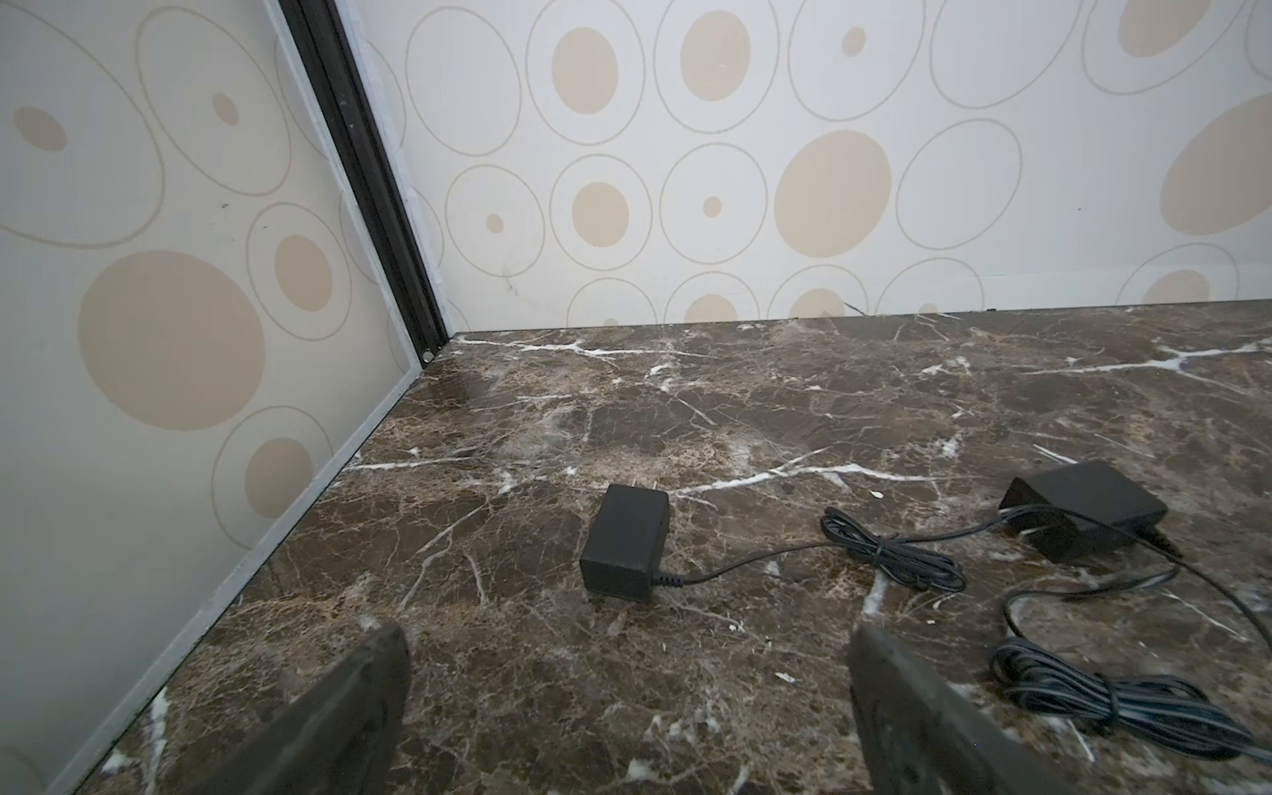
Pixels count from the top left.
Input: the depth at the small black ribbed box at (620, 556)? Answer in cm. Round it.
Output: The depth is 21cm.
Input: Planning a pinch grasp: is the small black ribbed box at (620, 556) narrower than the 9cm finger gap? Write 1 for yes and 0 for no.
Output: 1
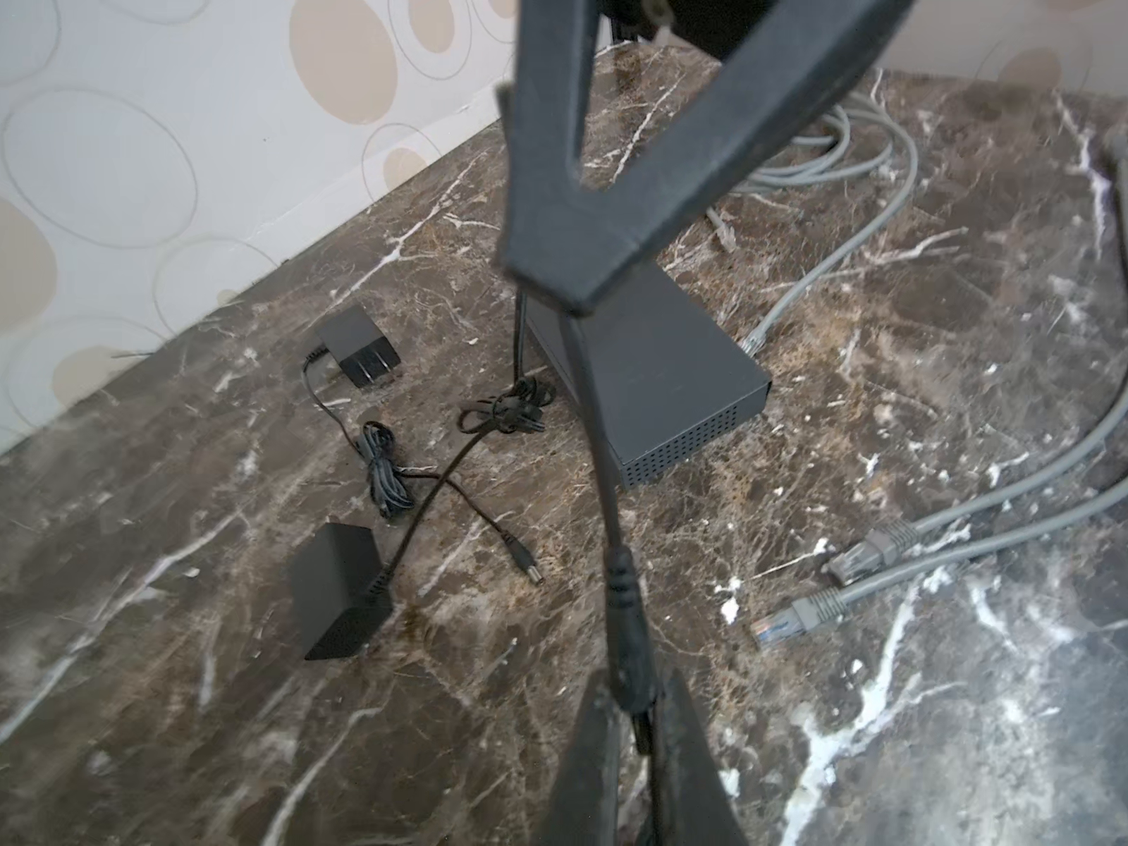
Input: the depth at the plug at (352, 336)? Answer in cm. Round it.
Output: The depth is 33cm.
